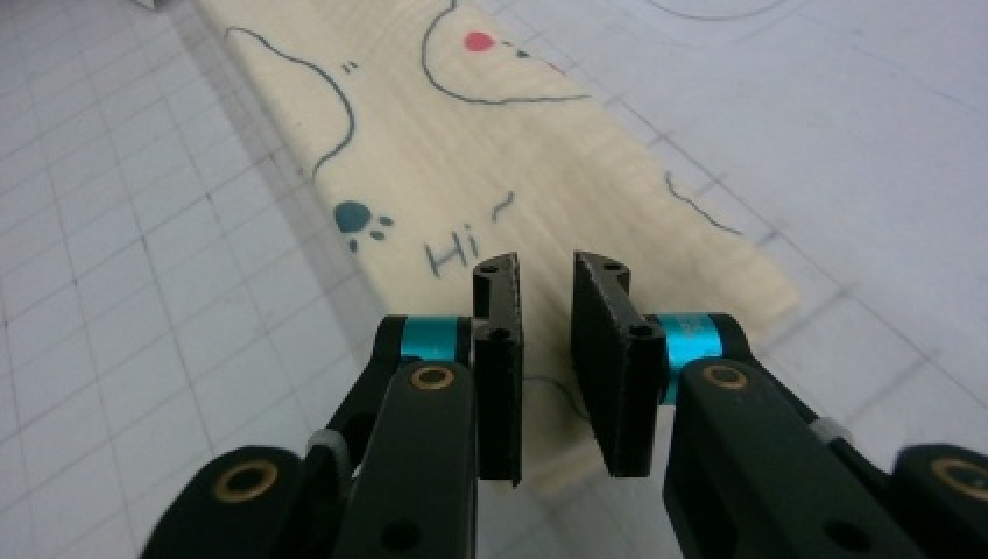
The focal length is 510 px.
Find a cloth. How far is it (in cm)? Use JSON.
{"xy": [471, 161], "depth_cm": 13.3}
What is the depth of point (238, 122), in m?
0.17
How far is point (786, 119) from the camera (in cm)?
13.3
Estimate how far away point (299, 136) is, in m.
0.16
